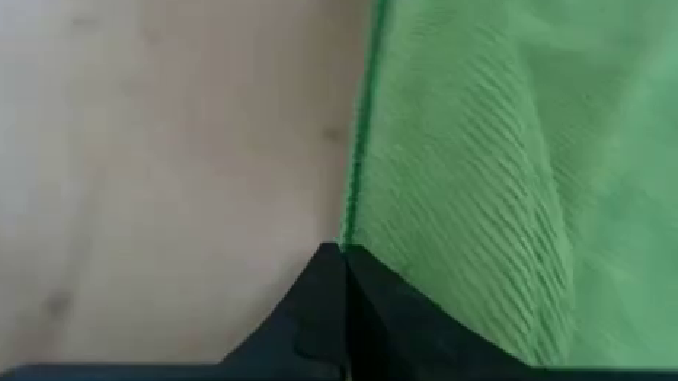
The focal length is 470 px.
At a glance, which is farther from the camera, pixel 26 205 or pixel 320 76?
pixel 320 76

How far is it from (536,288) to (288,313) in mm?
68

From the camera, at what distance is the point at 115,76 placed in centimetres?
11.3

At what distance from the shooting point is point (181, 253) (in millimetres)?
104

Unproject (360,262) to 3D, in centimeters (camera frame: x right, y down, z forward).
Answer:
(0.4, 1.4, 9.4)

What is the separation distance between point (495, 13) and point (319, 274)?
0.09 m

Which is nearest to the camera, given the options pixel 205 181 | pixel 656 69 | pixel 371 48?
pixel 205 181

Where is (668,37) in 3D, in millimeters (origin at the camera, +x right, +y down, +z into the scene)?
(120, -56, 184)

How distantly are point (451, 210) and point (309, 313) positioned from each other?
58 mm

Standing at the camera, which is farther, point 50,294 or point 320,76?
point 320,76

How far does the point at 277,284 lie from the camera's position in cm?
10.9

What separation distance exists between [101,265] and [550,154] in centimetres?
12.6

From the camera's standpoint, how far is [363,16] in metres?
0.15

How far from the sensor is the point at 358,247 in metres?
0.10

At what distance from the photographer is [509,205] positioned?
0.12 m

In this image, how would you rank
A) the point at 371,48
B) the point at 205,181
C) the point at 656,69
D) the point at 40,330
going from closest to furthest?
1. the point at 40,330
2. the point at 205,181
3. the point at 371,48
4. the point at 656,69

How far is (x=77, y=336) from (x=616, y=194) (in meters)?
0.15

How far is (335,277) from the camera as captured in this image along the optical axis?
8.7 centimetres

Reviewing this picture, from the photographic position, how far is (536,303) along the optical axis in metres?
0.11

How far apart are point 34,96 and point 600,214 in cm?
15.7

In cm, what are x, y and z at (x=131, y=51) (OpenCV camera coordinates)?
(-5.4, -3.6, 11.7)

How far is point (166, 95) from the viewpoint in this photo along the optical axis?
0.12 meters

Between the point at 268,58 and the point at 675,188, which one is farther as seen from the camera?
the point at 675,188
